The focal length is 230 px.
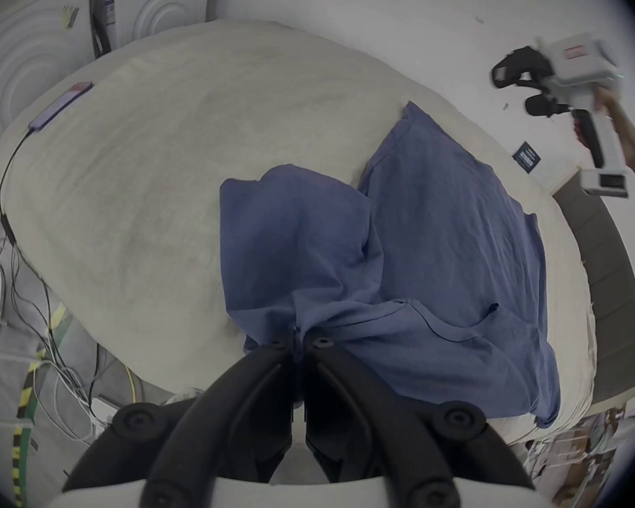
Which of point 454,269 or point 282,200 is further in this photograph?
point 454,269

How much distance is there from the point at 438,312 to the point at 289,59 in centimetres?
59.9

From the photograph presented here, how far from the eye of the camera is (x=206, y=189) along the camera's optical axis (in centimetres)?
19.6

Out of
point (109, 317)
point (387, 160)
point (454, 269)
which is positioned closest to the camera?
point (109, 317)

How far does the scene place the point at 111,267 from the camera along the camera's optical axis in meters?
0.139

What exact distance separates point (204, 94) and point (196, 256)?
10.74 inches

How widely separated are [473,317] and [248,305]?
25.9cm

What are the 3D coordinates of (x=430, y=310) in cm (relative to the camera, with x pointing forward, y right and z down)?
(21.7, 11.9, 6.0)

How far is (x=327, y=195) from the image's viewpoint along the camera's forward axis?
0.194 m

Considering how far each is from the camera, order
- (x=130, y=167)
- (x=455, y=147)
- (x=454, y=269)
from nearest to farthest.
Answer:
(x=130, y=167) → (x=454, y=269) → (x=455, y=147)

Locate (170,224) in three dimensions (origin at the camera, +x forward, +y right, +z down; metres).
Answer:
(0.171, -0.130, -0.024)

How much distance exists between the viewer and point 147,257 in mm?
154

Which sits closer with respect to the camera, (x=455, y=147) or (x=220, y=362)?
(x=220, y=362)

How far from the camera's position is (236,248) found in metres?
0.164

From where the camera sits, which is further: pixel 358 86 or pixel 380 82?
pixel 380 82

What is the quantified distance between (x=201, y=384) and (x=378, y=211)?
0.237 m

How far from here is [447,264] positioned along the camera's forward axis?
0.251m

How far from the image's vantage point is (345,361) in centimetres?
7.9

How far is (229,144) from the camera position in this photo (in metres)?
0.229

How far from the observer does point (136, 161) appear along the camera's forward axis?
18.2cm

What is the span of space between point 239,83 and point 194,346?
396 millimetres

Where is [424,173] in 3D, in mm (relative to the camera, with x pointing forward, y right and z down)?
(311, 168, -120)

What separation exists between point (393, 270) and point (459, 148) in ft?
1.346
